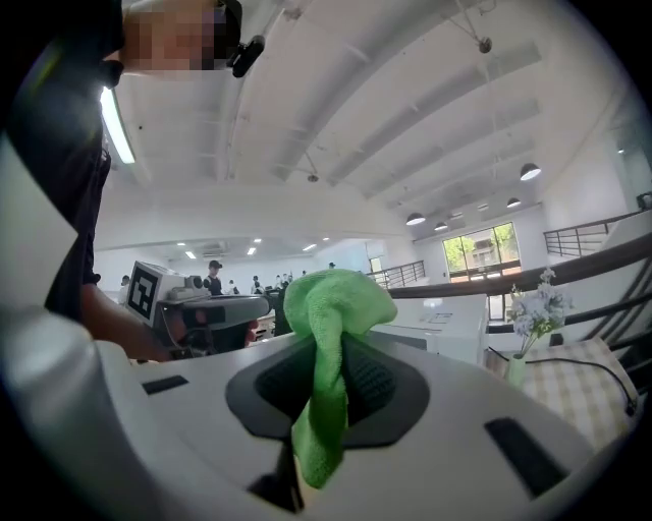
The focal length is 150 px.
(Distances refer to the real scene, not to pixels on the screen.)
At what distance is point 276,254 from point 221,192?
247.3 centimetres

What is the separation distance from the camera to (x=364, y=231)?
4.526 metres

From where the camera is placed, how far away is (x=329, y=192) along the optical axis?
3.902 m

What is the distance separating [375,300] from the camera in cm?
11.2

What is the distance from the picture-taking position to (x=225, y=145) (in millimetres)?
1807

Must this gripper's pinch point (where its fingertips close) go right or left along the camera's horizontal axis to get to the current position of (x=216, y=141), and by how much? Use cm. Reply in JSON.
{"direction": "left", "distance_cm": 172.2}

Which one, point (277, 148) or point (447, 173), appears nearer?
point (277, 148)

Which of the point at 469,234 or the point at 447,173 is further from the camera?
the point at 469,234

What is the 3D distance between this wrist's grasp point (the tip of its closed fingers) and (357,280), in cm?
4.6

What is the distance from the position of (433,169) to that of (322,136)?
312.3cm

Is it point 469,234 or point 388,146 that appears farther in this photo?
point 469,234

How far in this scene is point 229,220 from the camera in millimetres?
2540

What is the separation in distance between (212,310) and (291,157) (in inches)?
130.44

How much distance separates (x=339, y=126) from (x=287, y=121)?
933 mm

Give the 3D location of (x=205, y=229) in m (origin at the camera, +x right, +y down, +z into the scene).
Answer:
(-2.206, -0.518, 2.278)

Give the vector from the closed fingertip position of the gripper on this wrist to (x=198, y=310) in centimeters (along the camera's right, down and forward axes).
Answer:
(-14.4, 0.7, 3.4)

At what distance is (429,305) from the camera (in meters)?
0.454

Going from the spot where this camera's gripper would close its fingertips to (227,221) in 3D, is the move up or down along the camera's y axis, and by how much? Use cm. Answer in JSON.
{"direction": "up", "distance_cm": 74.7}

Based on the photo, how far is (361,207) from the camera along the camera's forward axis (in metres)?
4.538

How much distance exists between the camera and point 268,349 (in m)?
0.076

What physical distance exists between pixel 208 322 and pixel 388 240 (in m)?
5.810

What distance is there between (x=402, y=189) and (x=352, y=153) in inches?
86.71

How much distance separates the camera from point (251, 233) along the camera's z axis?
2.756 meters

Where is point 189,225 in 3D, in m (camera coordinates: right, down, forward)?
(-2.447, -0.584, 2.126)

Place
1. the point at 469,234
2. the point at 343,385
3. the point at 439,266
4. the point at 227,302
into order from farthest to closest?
the point at 439,266, the point at 469,234, the point at 227,302, the point at 343,385

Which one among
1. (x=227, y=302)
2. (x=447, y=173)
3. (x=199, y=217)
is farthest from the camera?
(x=447, y=173)

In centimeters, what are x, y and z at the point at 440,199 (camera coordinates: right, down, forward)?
(397.2, -210.6, 463.1)
